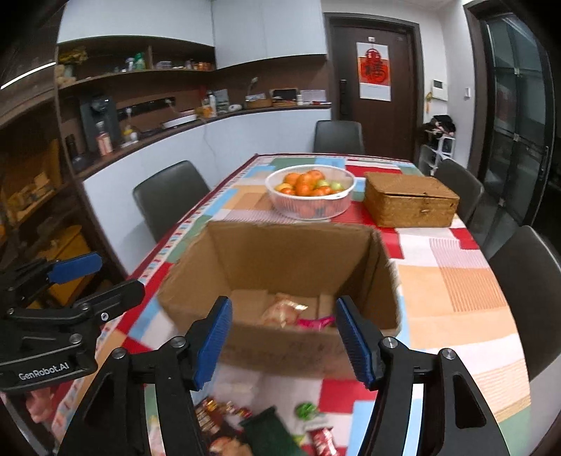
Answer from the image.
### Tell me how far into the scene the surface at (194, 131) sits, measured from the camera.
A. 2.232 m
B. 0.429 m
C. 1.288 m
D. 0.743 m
C

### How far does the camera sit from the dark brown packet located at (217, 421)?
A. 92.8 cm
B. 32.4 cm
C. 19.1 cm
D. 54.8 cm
C

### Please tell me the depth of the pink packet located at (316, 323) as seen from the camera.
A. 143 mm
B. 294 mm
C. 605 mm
B

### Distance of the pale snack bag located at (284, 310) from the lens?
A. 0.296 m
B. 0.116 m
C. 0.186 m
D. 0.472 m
A

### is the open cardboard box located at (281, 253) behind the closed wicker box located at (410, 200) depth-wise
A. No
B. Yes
A

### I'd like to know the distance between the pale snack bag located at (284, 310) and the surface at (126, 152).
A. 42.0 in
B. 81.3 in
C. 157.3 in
A

